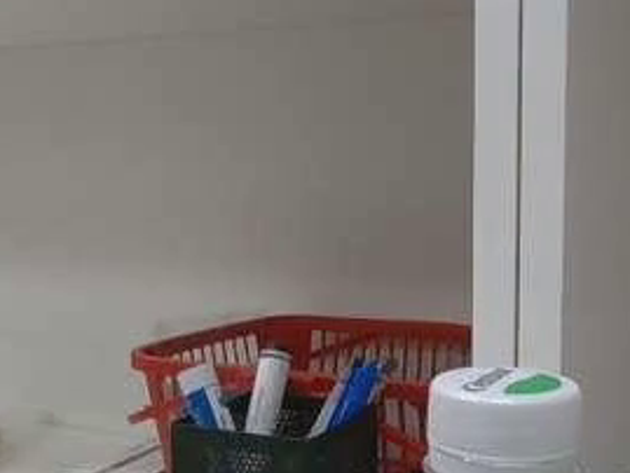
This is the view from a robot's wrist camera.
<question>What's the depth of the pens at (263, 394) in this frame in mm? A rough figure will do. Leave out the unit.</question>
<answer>459</answer>
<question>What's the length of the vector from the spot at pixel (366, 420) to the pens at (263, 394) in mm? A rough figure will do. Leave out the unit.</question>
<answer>59</answer>
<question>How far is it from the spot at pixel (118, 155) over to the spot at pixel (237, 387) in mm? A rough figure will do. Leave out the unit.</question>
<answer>343</answer>
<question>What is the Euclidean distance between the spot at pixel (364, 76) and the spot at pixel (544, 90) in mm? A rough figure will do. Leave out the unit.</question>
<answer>315</answer>
